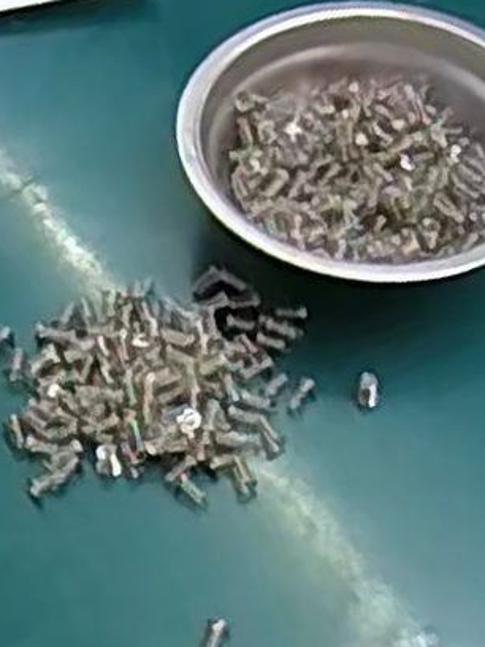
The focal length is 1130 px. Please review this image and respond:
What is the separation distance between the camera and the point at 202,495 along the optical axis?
34.4 centimetres

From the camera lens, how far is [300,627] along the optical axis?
319mm

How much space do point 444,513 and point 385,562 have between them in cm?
2.5

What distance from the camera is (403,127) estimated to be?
41.0 centimetres

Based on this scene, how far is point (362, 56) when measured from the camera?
43.0 centimetres

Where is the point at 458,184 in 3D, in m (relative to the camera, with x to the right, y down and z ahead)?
(0.075, -0.048, 0.395)

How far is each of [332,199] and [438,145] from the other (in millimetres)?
44

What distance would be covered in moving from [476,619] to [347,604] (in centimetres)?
3.7

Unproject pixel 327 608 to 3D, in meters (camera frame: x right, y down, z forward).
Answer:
(0.025, 0.082, 0.323)

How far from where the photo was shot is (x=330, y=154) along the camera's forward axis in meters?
0.408

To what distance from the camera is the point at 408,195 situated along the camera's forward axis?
0.391 m

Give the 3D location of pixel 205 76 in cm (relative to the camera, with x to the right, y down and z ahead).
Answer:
(-1.3, -8.6, 40.3)

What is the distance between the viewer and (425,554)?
333 millimetres

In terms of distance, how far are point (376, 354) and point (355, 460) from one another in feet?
0.138

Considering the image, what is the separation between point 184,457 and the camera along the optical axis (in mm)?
346

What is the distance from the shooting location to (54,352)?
370 millimetres

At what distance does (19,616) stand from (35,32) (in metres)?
0.254

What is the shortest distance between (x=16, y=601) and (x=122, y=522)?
0.127 ft
